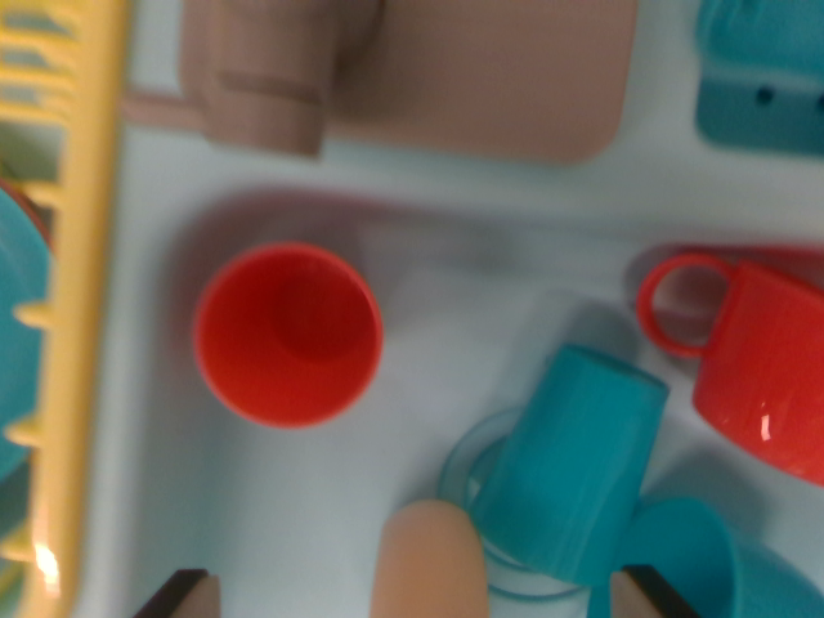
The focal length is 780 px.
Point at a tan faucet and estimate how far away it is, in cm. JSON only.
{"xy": [259, 58], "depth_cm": 10.8}
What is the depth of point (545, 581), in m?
0.235
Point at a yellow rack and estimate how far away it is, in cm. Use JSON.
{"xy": [72, 83], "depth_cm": 15.2}
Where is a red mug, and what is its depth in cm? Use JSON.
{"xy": [760, 385], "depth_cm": 18.9}
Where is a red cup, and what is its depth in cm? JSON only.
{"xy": [287, 322], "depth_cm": 22.2}
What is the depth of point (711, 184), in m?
0.162
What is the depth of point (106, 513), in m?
0.168
